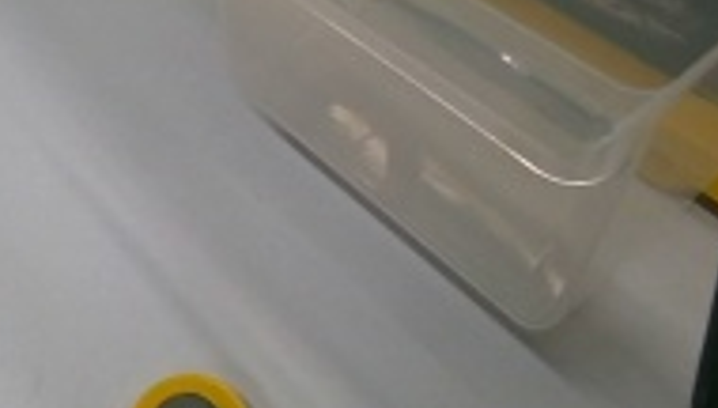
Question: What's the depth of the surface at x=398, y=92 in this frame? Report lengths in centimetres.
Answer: 17.7

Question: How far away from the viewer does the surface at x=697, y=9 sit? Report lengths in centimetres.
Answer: 20.0

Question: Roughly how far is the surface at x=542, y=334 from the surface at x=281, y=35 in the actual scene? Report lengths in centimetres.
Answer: 10.2

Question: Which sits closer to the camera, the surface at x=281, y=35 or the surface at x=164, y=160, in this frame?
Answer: surface at x=281, y=35

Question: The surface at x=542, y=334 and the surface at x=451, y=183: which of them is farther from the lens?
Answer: surface at x=542, y=334

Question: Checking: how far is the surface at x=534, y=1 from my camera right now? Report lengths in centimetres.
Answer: 23.2

